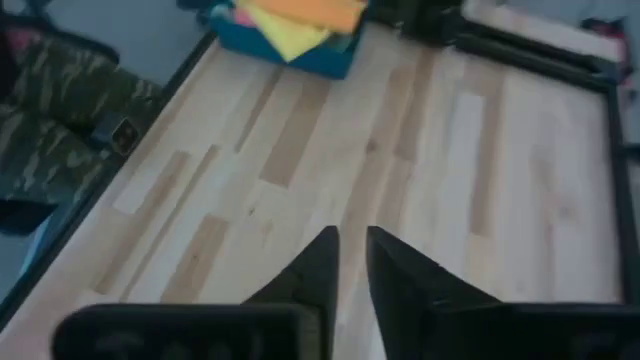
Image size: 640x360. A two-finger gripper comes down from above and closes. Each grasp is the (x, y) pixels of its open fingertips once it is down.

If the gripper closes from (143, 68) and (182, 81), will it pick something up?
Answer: No

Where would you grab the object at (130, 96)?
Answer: [[109, 102], [152, 112]]

